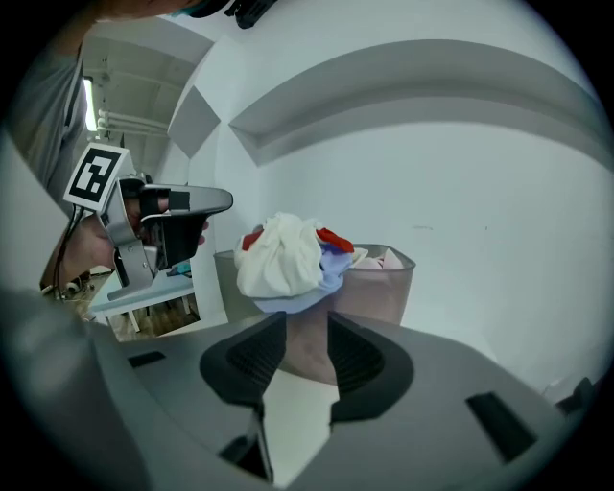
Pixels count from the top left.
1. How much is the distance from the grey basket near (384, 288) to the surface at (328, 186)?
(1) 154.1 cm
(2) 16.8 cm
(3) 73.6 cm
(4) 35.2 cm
4
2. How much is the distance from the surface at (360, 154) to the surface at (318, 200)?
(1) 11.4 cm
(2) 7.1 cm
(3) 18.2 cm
3
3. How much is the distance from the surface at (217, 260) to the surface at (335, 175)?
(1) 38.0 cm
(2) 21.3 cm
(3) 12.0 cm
1
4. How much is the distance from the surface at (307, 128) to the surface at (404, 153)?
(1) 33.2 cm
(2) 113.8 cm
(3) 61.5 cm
1
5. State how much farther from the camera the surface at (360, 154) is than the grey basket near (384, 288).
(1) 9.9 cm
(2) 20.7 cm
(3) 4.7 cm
2
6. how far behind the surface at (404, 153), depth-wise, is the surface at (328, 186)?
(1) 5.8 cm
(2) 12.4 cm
2
